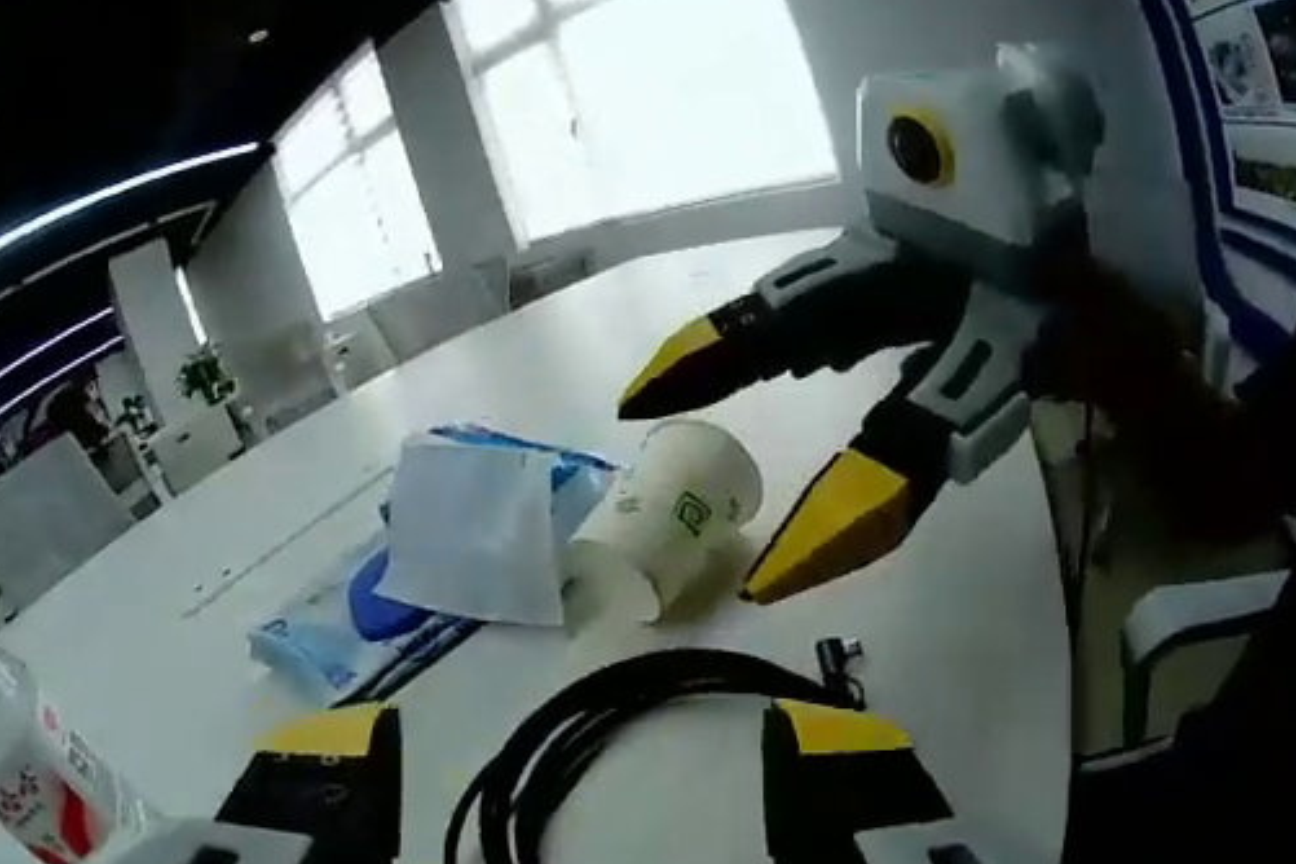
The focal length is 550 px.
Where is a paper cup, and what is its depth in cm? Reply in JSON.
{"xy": [689, 490], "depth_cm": 24.0}
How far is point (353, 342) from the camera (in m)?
3.23
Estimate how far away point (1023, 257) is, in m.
0.11
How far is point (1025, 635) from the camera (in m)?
0.16
